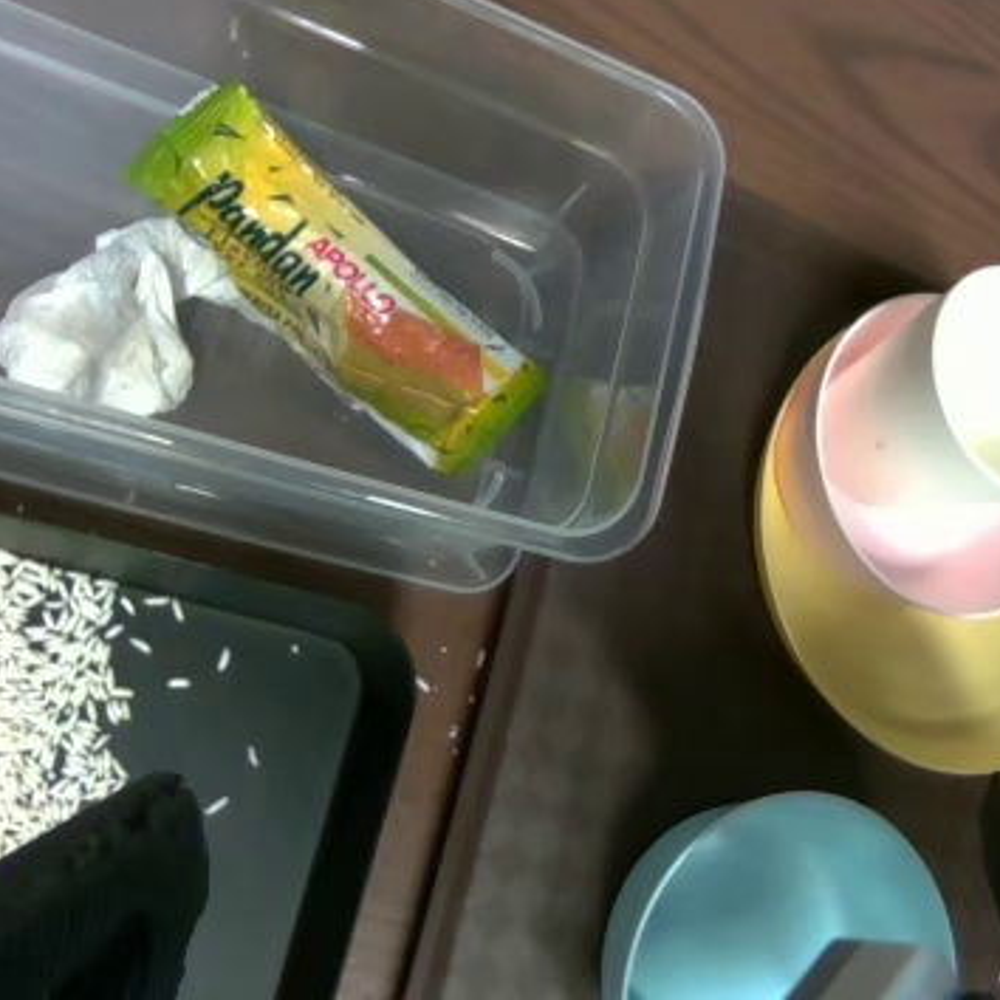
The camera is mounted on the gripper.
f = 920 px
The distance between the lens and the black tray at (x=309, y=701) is 288 millimetres.
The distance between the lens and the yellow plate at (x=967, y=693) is 372 millimetres.
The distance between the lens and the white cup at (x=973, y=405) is 295 millimetres.
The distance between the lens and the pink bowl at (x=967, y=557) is 358 millimetres.
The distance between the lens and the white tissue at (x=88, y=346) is 248 millimetres.
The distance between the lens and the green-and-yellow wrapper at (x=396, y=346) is 298 millimetres.
